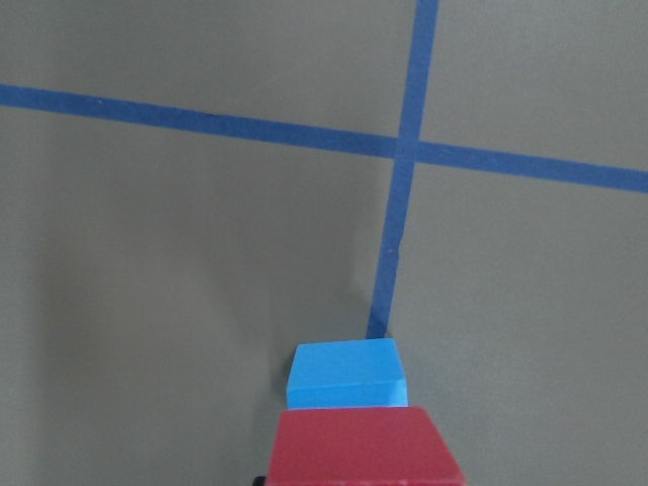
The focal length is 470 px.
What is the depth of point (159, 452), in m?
0.247
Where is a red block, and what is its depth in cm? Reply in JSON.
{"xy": [383, 446], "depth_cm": 14.3}
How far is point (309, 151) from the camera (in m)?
0.223
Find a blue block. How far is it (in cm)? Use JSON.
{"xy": [342, 374], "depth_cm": 19.1}
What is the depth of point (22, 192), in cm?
22.8
